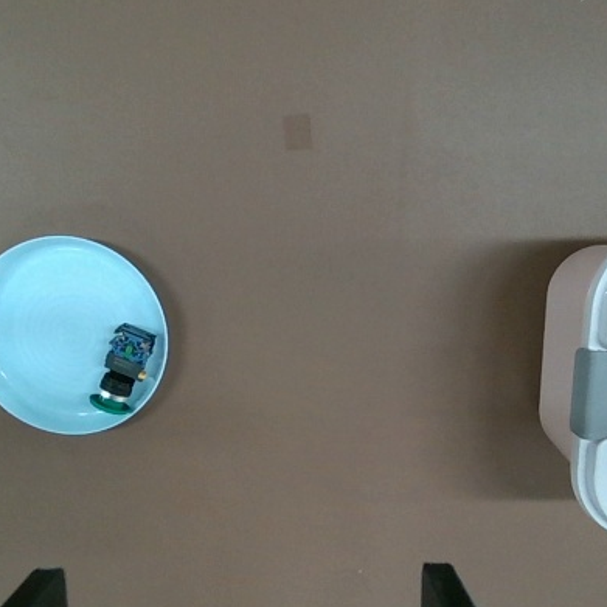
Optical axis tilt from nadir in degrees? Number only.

8

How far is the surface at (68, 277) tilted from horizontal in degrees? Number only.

3

